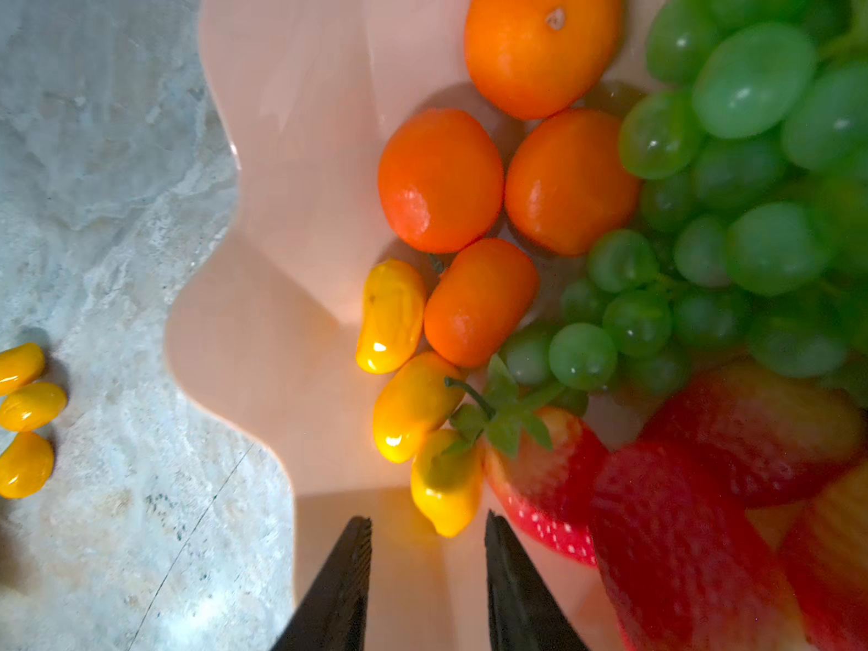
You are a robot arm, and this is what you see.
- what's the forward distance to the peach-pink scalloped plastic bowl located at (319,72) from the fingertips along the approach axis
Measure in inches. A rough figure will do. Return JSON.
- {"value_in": 3}
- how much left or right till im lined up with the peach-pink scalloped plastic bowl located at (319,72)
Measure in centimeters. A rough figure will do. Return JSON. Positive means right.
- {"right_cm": -3}
